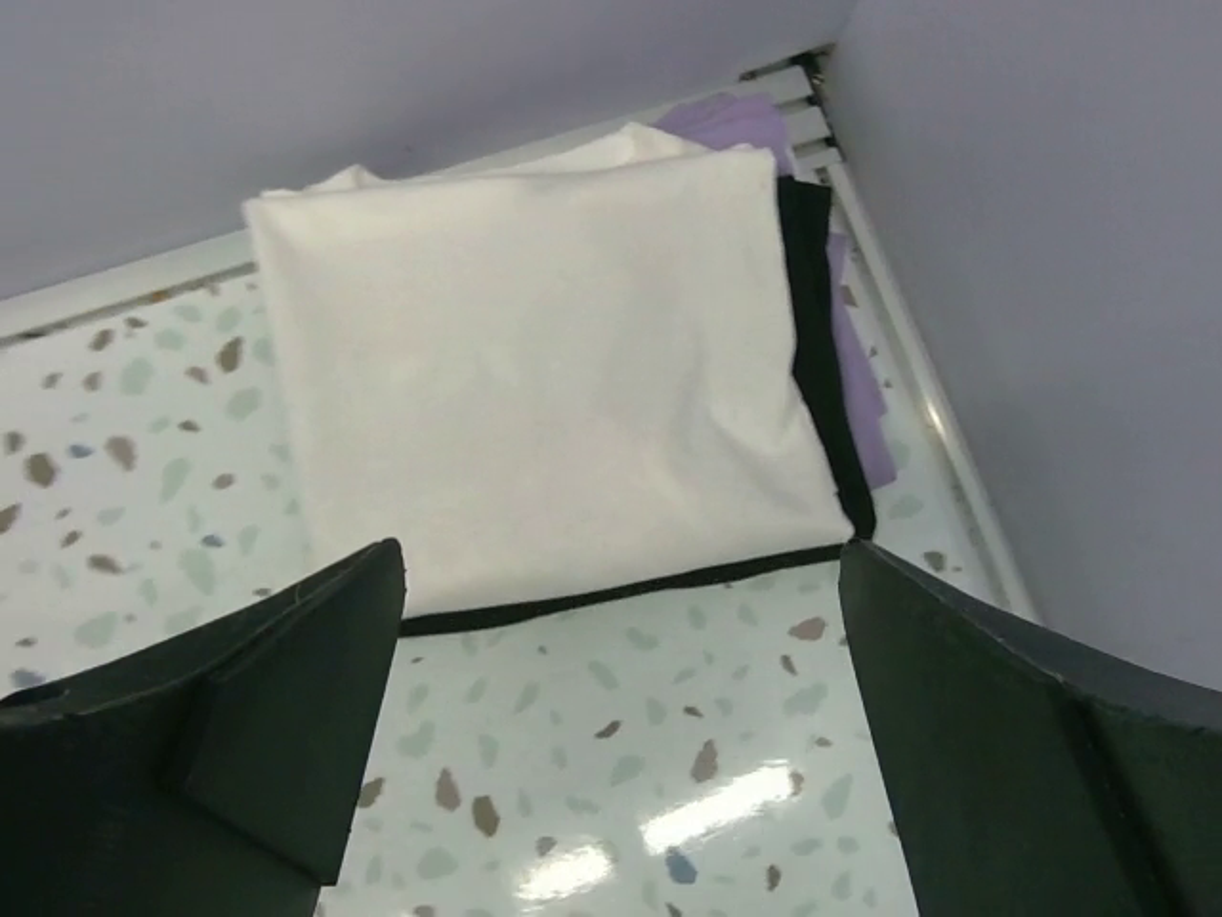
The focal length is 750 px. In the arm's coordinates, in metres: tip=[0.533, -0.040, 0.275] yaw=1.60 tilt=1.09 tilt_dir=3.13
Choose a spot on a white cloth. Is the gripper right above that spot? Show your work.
White cloth: pixel (541, 390)
Spot straight below the gripper: (589, 606)
Error right in the image ≈ -0.025 m
Error up in the image ≈ 0.097 m
Image right, in the arm's axes = (cos(yaw), sin(yaw)) = (cos(1.60), sin(1.60)) = (-0.029, 1.000)
Image up, in the arm's axes = (-sin(yaw), cos(yaw)) = (-1.000, -0.029)
Move = error right × image right + error up × image up = -0.025 × (-0.029, 1.000) + 0.097 × (-1.000, -0.029) = (-0.096, -0.028) m
New position = tip + move = (0.533, -0.040) + (-0.096, -0.028) = (0.437, -0.068) m
Distance to move = √((-0.096)² + (-0.028)²) = 0.100 m
Lined up (within 0.02 m)? 0.100 ≥ 0.02, so no
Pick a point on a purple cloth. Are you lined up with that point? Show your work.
Purple cloth: pixel (728, 119)
Spot straight below the gripper: (589, 606)
Error right in the image ≈ 0.082 m
Error up in the image ≈ 0.293 m
Image right, in the arm's axes = (cos(yaw), sin(yaw)) = (cos(1.60), sin(1.60)) = (-0.029, 1.000)
Image up, in the arm's axes = (-sin(yaw), cos(yaw)) = (-1.000, -0.029)
Move = error right × image right + error up × image up = 0.082 × (-0.029, 1.000) + 0.293 × (-1.000, -0.029) = (-0.295, 0.074) m
New position = tip + move = (0.533, -0.040) + (-0.295, 0.074) = (0.238, 0.034) m
Distance to move = √((-0.295)² + 0.074²) = 0.304 m
Lined up (within 0.02 m)? 0.304 ≥ 0.02, so no
